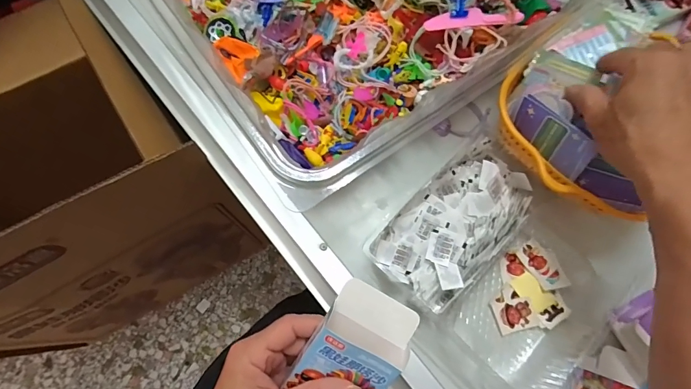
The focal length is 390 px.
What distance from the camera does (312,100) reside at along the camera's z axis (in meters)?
0.420

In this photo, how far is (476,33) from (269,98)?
8.83 inches

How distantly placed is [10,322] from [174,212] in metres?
0.318

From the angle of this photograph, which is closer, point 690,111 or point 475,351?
point 690,111

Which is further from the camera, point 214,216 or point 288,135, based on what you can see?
point 214,216

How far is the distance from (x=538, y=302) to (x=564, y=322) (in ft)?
0.103

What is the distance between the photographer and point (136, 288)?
782mm

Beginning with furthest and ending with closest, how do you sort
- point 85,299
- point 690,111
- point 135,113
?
point 85,299 > point 135,113 > point 690,111

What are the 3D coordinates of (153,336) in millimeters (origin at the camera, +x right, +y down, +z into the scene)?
(-506, 376, 1019)

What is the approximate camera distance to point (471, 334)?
1.287 ft

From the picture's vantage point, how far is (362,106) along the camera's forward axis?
0.412 m

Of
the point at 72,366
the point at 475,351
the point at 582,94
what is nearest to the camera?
the point at 582,94

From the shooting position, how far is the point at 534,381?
14.85 inches

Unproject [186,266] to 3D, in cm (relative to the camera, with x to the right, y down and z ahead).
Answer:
(-34.9, 15.7, 84.5)

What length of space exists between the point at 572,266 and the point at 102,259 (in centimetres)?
63.1

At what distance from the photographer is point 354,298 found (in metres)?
0.298

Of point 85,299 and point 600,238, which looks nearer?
point 600,238

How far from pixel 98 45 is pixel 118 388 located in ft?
2.841

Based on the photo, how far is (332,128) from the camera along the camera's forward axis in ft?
1.312

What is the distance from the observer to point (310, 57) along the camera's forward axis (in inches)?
16.37

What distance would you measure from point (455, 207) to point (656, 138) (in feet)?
0.556

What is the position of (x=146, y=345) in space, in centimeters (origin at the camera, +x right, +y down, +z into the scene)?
(-52.2, 39.6, 101.4)

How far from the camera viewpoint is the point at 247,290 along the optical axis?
1.066m
